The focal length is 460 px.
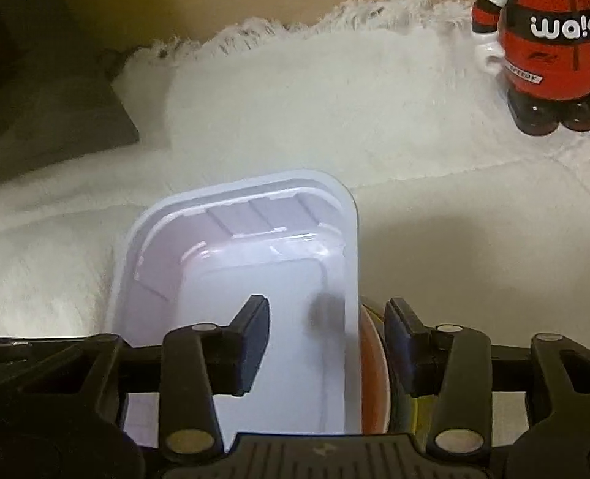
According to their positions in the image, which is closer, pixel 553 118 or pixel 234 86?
pixel 553 118

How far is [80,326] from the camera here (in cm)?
39.3

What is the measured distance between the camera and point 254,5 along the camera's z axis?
0.429 m

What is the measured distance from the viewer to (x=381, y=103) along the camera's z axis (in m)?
0.412

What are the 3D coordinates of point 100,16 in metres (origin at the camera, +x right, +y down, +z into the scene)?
(-0.232, -0.252, 0.451)

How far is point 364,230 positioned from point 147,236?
0.211 m

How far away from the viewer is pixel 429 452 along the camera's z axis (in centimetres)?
5.5

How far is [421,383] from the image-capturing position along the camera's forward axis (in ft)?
0.332

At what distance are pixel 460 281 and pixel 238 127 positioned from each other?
0.261 metres

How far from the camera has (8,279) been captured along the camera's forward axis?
46.1cm

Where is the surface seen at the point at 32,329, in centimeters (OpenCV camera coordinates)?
(-27.9, 10.1, 42.2)

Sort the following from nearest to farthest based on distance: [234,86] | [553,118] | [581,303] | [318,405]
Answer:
[318,405], [581,303], [553,118], [234,86]

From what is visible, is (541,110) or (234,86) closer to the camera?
(541,110)

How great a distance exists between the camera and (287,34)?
0.433 metres

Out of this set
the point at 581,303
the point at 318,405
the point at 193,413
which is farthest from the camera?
the point at 581,303

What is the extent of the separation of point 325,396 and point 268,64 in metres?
0.369

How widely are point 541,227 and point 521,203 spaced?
28mm

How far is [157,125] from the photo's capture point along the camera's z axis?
45.9cm

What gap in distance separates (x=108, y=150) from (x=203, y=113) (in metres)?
0.128

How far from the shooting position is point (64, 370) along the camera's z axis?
0.250 feet

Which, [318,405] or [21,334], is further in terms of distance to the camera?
[21,334]

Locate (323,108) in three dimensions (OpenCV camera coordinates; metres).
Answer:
(0.027, -0.124, 0.422)

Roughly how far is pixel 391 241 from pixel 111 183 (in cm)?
30.8
